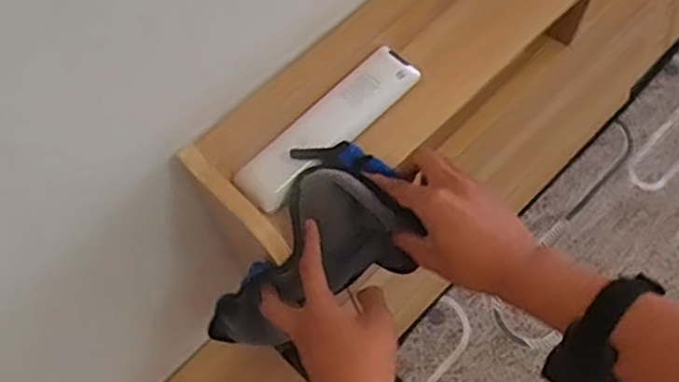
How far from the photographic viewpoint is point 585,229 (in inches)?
42.78

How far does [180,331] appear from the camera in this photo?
93.8 centimetres

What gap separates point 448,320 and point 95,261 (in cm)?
52.3

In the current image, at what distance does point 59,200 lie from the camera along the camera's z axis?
2.716 feet

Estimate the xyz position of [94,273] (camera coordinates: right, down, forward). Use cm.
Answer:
(-31.9, 10.8, 86.3)

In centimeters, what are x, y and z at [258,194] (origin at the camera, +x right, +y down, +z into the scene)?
(-6.8, 0.3, 56.2)

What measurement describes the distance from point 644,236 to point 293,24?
2.217 ft

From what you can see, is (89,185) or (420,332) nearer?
(89,185)

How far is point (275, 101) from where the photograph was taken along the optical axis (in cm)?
57.9

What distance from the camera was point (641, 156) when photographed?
1.154 metres

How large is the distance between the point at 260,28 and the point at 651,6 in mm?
605

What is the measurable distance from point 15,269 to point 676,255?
3.235 feet

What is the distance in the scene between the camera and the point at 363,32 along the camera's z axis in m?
0.608

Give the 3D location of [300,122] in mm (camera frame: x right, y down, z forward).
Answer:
(-34, -60, 580)

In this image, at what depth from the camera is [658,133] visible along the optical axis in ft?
3.849

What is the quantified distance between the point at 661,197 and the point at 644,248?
4.02 inches

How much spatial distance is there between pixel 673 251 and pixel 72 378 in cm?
93.6

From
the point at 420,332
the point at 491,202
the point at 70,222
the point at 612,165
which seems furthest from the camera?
the point at 612,165

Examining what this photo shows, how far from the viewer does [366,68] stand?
0.604 metres

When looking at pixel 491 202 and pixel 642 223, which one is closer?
pixel 491 202

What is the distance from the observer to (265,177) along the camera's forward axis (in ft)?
1.838

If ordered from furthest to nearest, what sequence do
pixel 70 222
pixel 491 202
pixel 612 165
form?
pixel 612 165 → pixel 70 222 → pixel 491 202
